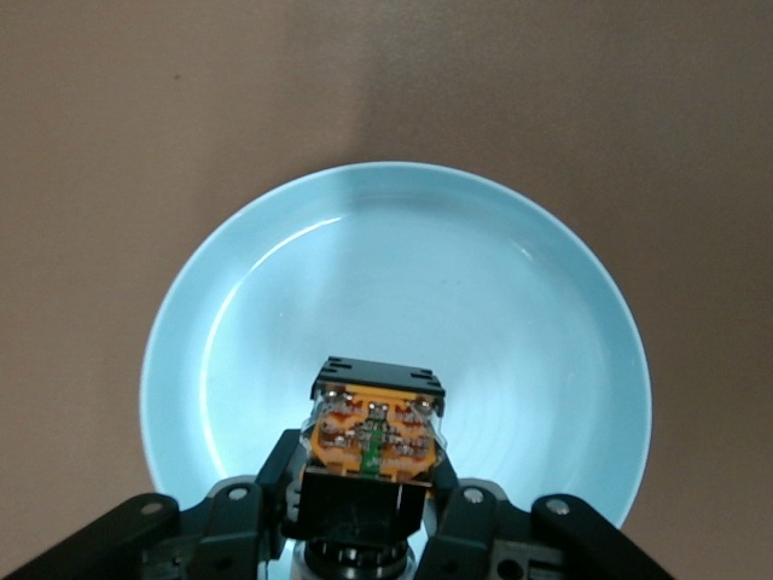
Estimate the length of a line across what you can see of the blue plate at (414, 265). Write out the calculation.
Physical size ≈ 17.7 cm
Opposite edges: (152, 328), (642, 349)
Apparent size = sqrt((642 - 152)^2 + (349 - 328)^2) = 490 px
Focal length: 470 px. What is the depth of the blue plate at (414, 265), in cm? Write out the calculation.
Depth = focal length * physical size / apparent size = 470 * 17.7 / 490 = 17.0 cm
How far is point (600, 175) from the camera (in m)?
0.177
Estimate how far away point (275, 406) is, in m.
0.184
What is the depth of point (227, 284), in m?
0.176
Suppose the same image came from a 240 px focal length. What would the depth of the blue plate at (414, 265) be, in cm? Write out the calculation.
Depth = focal length * physical size / apparent size = 240 * 17.7 / 490 = 8.7 cm
